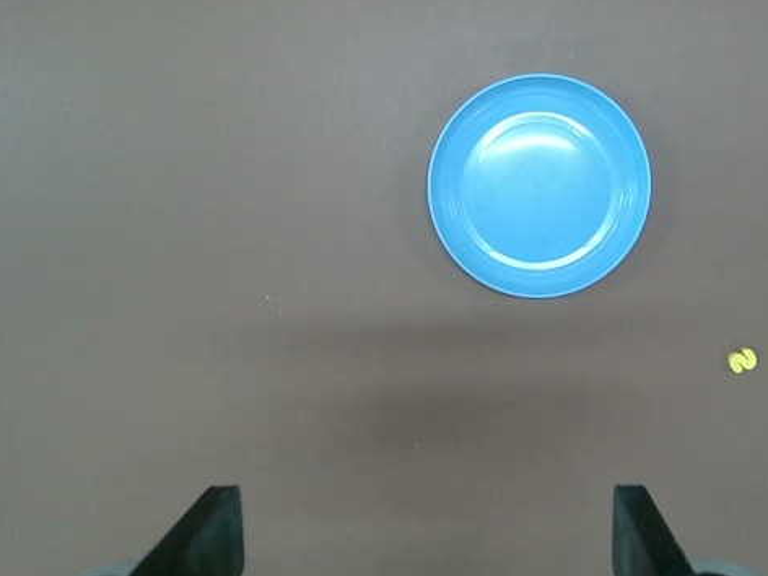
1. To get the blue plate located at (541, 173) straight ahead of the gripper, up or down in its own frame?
up
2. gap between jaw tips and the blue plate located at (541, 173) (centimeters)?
43.8 centimeters
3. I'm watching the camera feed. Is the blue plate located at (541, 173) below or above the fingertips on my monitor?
above
